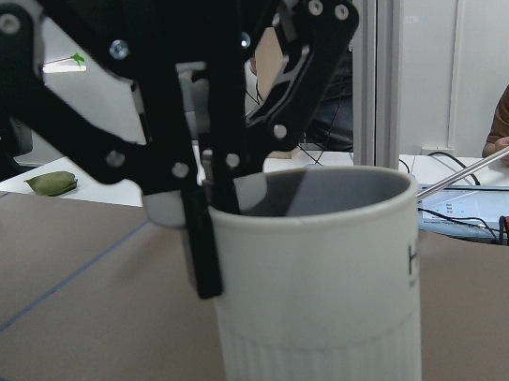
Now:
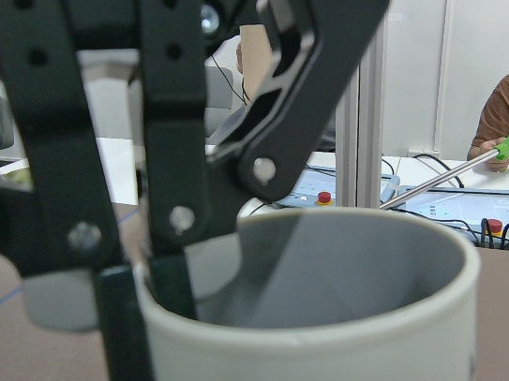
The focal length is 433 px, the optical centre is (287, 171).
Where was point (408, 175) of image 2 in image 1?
[423, 173]
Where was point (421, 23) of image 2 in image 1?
[432, 20]
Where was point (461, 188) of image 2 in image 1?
[477, 185]
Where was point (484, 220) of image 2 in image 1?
[501, 217]
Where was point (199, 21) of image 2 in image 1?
moved
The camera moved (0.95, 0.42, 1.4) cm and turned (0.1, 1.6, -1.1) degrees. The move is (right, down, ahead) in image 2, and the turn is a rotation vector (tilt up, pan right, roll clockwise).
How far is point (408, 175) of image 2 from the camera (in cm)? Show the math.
Match in image 1: (423, 173)
Lens distortion: small
With the camera's turn undone = (423, 173) rotated by (-0.1, -1.6, 1.1) degrees = (410, 176)
Shift in x = 410 - 408 = 2 px, too small to triangulate
Depth ≈ 116.0 cm
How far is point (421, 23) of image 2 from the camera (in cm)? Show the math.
Match in image 1: (432, 20)
Lens distortion: small
With the camera's turn undone = (432, 20) rotated by (-0.1, -1.6, 1.1) degrees = (421, 25)
Shift in y = 25 - 23 = 2 px, too small to triangulate
Depth ≈ 227.7 cm
